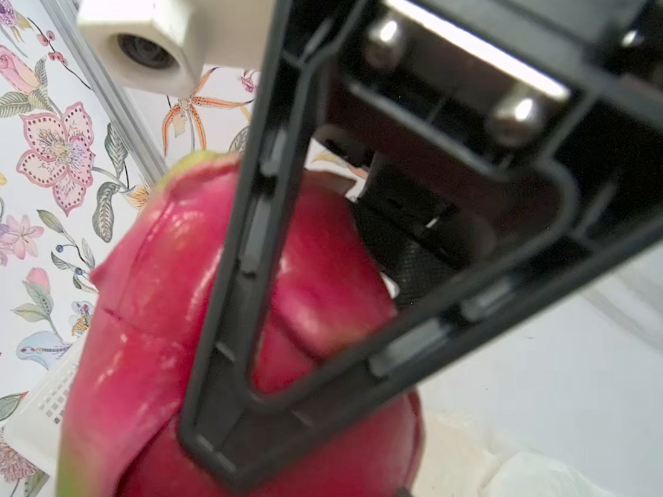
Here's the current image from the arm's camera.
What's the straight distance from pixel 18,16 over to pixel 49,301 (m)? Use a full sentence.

The actual distance between pixel 18,16 and pixel 49,301 is close to 0.418 metres.

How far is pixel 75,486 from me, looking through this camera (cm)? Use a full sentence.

The distance between the lens and pixel 75,486 is 6.3 centimetres.

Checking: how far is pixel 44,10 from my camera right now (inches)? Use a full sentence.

The z-distance from the camera to pixel 44,10 is 23.8 inches.

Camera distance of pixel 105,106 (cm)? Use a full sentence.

Measured from the camera, pixel 105,106 is 68.9 centimetres away.

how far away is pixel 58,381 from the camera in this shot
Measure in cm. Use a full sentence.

The camera sees pixel 58,381 at a depth of 47.1 centimetres.

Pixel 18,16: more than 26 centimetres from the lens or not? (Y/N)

Y

